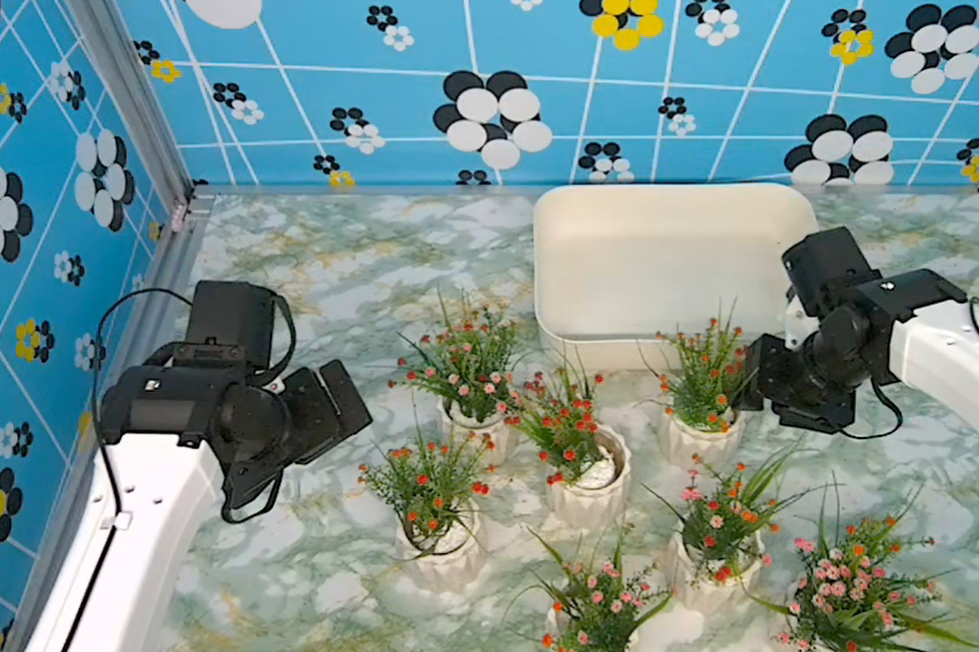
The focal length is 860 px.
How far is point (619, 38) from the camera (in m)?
1.084
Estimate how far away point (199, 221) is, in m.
1.217
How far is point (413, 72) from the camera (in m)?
1.099
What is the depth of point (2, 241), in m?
0.878
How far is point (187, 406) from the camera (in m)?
0.527
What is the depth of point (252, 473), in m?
0.701
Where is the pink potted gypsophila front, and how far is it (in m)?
(598, 604), 0.737 m
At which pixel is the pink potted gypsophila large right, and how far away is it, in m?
(857, 600), 0.717 m
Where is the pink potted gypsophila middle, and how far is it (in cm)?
(719, 551), 78.8 cm
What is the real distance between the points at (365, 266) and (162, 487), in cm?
66.9
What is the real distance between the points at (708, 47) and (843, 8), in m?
0.166
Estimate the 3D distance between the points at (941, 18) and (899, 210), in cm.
27.2
